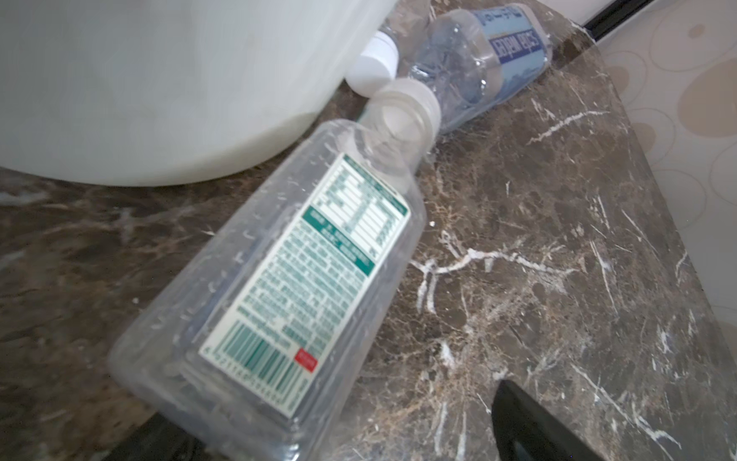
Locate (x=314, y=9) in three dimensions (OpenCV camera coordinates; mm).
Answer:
(-13, -48, 66)

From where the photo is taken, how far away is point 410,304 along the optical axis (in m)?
0.165

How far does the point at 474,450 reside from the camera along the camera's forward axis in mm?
160

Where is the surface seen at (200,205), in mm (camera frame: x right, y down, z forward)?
(-75, -10, 121)

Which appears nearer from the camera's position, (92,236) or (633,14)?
(92,236)

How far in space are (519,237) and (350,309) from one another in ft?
0.670

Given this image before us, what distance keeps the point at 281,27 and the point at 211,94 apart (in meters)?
0.025

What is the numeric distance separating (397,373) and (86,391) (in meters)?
0.127

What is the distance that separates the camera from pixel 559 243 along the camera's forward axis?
0.270 metres

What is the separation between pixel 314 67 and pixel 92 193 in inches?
3.79

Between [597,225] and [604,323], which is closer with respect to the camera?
[604,323]

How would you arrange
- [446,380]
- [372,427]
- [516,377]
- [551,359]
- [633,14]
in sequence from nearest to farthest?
[372,427] → [446,380] → [516,377] → [551,359] → [633,14]

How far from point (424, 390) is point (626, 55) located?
69.5 cm

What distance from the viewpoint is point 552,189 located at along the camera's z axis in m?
0.292

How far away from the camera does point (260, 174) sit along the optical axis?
140 mm

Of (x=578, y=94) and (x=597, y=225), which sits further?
(x=578, y=94)

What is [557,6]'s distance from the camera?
499mm

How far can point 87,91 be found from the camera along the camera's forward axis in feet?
0.200

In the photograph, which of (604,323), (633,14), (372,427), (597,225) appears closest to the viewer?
(372,427)

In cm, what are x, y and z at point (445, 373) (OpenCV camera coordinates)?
(4.4, 7.7, 16.5)

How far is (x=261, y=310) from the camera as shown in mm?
68

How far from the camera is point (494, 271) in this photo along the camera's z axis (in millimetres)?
212
